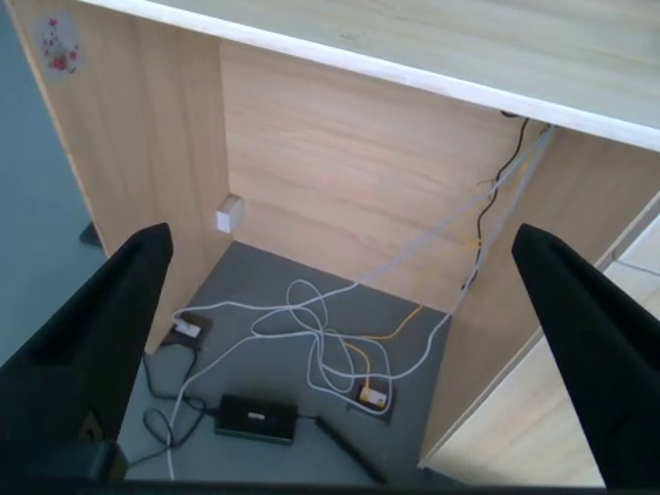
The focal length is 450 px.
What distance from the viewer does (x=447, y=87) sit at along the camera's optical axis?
0.44m

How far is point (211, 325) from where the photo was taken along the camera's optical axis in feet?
4.35

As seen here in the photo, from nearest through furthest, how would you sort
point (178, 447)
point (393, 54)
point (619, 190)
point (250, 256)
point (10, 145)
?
point (393, 54), point (619, 190), point (178, 447), point (250, 256), point (10, 145)

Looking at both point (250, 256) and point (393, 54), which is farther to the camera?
point (250, 256)

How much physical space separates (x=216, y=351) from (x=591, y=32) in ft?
3.65

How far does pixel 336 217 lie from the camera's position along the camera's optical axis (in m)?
1.28

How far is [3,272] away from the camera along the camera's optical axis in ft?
4.49

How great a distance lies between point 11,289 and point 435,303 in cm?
129.2

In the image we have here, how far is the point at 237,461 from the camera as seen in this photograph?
1097mm

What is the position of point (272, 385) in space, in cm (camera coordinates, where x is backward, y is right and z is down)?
(-123.1, -15.7, 37.8)

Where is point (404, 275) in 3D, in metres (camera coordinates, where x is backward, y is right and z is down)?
(-1.362, 0.222, 0.084)

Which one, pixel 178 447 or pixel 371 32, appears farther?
pixel 178 447

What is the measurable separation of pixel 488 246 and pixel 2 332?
1.36 meters

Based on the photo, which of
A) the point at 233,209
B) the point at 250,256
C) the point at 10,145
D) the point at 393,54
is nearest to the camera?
the point at 393,54

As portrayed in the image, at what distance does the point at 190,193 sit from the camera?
3.668 ft

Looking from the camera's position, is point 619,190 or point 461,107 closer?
point 619,190

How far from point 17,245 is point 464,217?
138.2cm

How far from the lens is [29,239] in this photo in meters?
1.45

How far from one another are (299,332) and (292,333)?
0.02 metres

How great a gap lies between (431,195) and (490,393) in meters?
0.51

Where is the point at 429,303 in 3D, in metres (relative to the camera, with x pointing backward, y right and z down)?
(-1.412, 0.306, 0.172)

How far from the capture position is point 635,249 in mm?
499

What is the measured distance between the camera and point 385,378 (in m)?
1.25
